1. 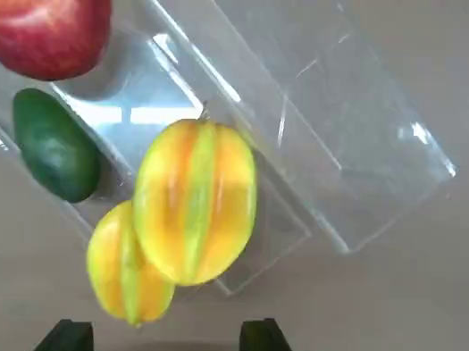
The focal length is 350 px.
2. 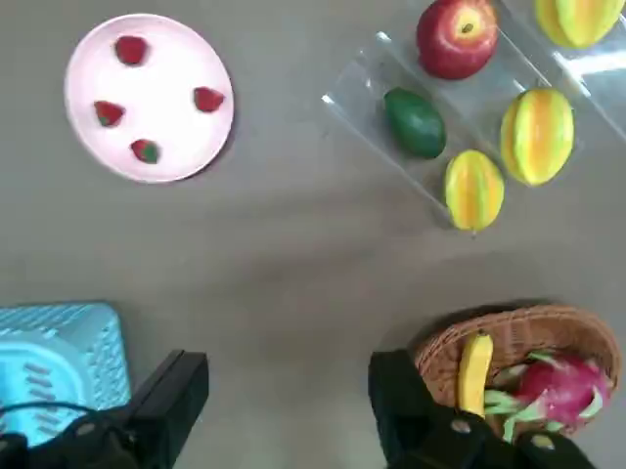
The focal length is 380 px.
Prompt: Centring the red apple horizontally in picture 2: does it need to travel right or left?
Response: left

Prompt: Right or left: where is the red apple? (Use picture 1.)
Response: left

